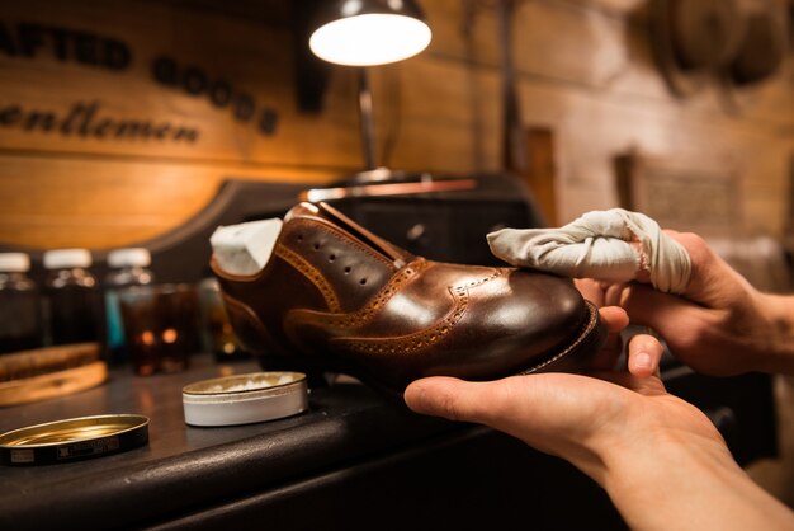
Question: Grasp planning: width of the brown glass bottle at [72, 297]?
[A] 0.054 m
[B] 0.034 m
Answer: A

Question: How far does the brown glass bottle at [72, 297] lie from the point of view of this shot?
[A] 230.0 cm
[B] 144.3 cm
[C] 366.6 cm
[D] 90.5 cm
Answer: D

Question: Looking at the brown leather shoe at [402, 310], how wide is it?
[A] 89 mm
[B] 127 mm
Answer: A

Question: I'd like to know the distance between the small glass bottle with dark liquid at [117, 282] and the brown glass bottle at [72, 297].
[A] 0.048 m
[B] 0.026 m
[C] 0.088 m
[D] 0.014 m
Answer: A

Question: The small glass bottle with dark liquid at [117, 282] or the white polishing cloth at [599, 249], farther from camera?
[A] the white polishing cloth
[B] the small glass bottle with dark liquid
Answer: B

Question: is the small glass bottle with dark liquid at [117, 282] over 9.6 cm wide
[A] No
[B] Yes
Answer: A

